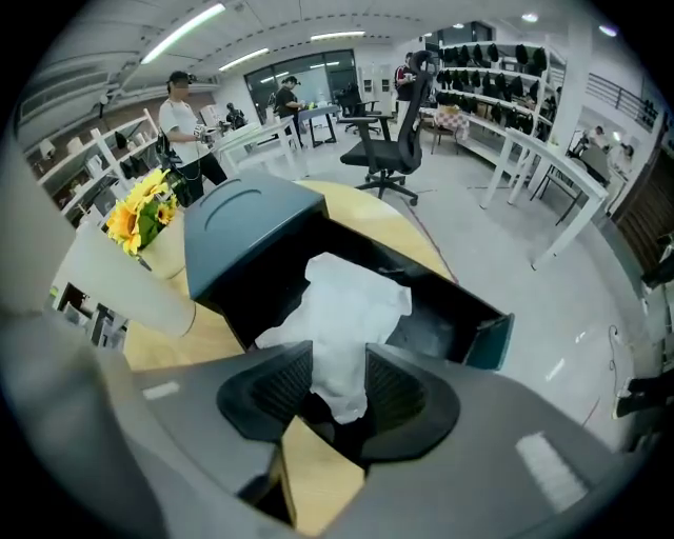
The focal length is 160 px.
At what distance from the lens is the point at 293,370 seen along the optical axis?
7.6 cm

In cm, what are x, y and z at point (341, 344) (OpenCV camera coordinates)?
(0.1, 5.9, 11.1)

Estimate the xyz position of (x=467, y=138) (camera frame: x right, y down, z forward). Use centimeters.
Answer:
(200.8, -201.8, 170.3)

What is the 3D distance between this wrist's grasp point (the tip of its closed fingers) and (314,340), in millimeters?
14

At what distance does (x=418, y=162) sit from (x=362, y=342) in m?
1.287

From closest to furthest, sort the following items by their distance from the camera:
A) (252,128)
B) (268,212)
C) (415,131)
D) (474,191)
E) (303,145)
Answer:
(268,212)
(415,131)
(252,128)
(474,191)
(303,145)

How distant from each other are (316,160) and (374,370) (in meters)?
2.806

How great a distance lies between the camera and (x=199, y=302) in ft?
0.351

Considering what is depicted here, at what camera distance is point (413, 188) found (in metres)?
1.441

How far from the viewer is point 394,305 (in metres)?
0.122

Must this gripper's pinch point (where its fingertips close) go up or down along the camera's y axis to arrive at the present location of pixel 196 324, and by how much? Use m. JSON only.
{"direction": "down", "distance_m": 0.026}

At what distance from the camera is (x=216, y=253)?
5.01 inches

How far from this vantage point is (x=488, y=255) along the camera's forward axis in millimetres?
898

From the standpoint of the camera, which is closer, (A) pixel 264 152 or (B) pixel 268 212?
(B) pixel 268 212

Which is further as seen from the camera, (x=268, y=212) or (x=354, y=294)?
(x=268, y=212)

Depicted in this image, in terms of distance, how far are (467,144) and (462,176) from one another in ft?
3.430

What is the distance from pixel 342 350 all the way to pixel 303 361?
0.031 metres

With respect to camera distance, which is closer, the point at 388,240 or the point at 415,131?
the point at 388,240

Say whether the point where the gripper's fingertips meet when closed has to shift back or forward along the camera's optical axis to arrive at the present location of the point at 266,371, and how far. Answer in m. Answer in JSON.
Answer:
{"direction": "back", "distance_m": 0.050}

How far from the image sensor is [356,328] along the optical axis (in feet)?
0.380

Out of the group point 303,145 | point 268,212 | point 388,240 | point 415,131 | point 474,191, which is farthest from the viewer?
point 303,145

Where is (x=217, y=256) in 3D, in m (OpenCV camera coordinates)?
(-0.112, -0.008, 0.124)

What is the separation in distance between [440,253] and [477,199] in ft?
3.015

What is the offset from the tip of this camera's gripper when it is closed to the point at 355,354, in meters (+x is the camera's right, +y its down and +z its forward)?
(0.018, 0.013, 0.002)

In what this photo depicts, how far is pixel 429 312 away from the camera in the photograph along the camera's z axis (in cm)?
13.2

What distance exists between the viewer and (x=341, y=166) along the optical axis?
6.377ft

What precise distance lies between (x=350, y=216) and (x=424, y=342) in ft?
0.612
